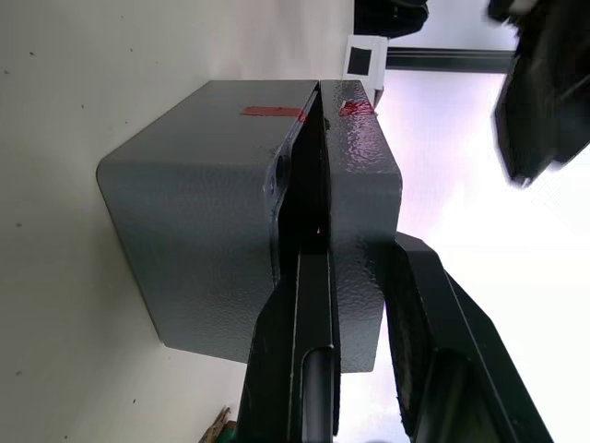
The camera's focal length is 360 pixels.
closer one? the spot at pixel [230, 56] / the spot at pixel [383, 266]
Answer in a sentence.
Answer: Of the spot at pixel [230, 56] and the spot at pixel [383, 266], the camera is closer to the spot at pixel [383, 266].
How far away from the viewer does the spot at pixel [480, 346] sit? Answer in a sentence.
Answer: In this image, the depth of the spot at pixel [480, 346] is roughly 6.0 centimeters.
Quick one: depth of the spot at pixel [137, 169]? Answer in a sentence.
Answer: The spot at pixel [137, 169] appears at a camera distance of 7.9 centimeters.
What depth does the camera see the spot at pixel [211, 352] at? Answer in a sentence.
Answer: The spot at pixel [211, 352] is at a depth of 11.2 centimeters.
In this photo, does the spot at pixel [362, 282] lie less than 5 centimeters from the point the shot was taken from? True or false?
Answer: false
